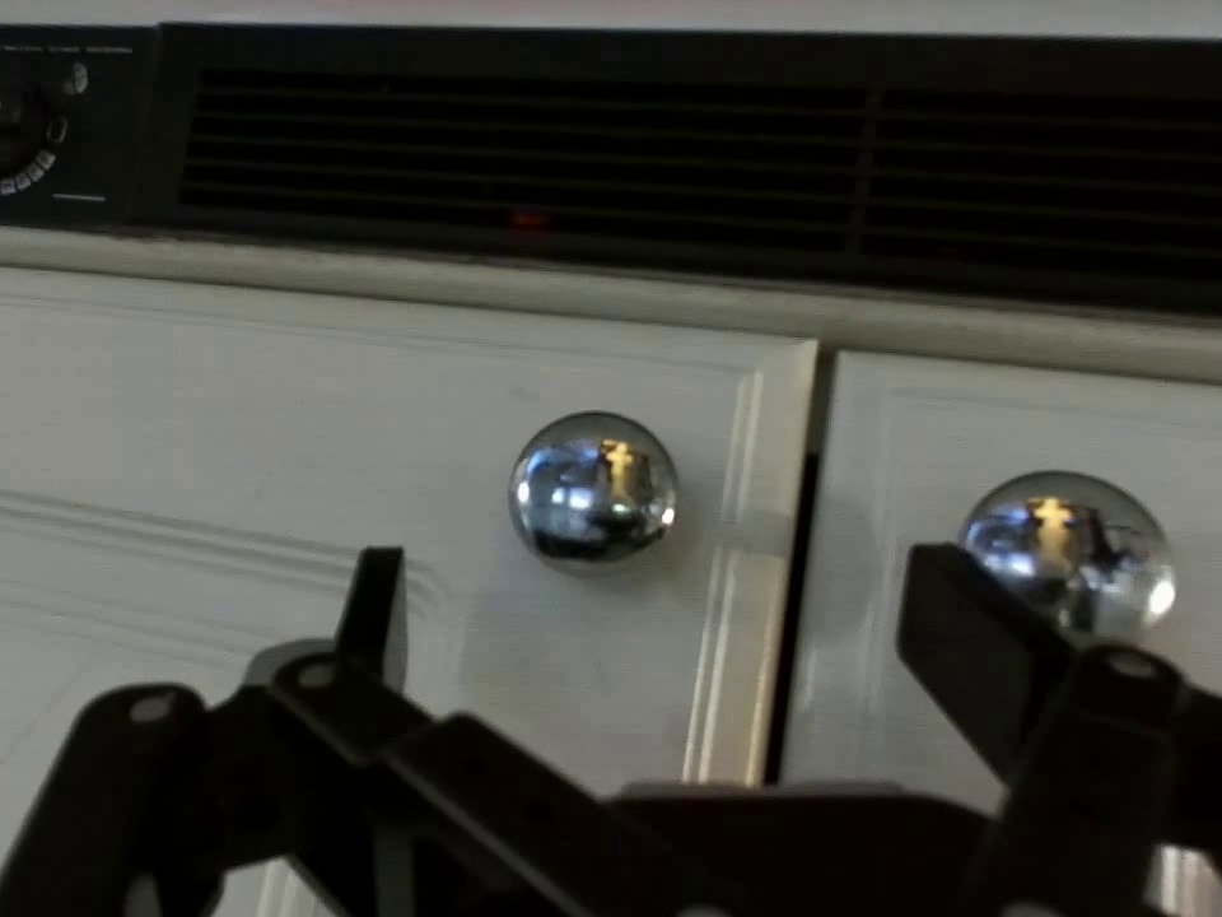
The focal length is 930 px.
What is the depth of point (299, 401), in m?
0.21
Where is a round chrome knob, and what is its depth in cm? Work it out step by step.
Location: (595, 473)
Edge pixels: (516, 530), (664, 450)
Span in pixels = √((664 − 516)² + (530 − 450)²) = 168 px
Real span ≈ 3.2 cm
Distance = focal length × real span ÷ span in pixels = 930 × 3.2 ÷ 168 = 17.7 cm
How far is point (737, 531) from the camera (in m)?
0.18
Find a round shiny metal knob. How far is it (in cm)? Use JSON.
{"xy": [1064, 536], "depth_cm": 15.7}
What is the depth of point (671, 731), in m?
0.18
